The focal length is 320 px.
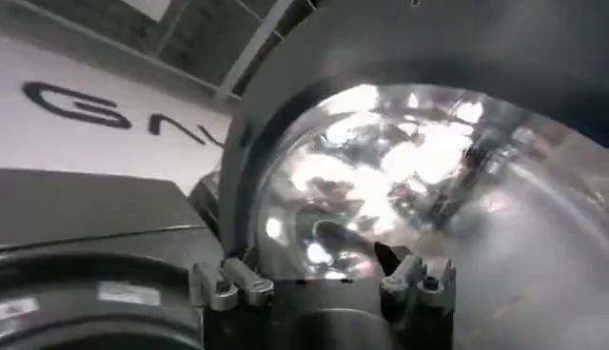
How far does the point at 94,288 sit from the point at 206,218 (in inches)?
14.52

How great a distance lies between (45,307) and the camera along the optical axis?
0.36 m

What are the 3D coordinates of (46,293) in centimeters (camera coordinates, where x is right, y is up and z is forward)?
(-30.8, -13.6, 37.1)

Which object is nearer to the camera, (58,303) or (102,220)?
(58,303)

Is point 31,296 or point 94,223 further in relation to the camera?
point 94,223

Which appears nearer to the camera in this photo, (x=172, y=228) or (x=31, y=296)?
(x=31, y=296)

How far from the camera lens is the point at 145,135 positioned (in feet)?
8.44

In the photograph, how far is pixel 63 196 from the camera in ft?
1.59

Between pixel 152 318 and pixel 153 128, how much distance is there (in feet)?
8.57

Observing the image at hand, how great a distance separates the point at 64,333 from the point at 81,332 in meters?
0.02

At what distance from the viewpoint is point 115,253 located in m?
0.44

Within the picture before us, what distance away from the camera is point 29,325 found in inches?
13.47

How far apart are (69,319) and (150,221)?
0.23 meters

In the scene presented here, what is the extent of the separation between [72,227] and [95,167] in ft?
5.81

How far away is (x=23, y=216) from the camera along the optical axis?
0.42 meters

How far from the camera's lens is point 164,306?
17.97 inches

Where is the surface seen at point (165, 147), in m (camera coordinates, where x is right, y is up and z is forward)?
(-1.185, 0.263, 2.645)

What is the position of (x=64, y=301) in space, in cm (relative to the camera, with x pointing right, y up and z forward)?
(-29.3, -14.8, 37.9)

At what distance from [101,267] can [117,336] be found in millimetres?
95

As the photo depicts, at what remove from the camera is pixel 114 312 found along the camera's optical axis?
1.346 ft

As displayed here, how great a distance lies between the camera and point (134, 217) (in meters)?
0.56
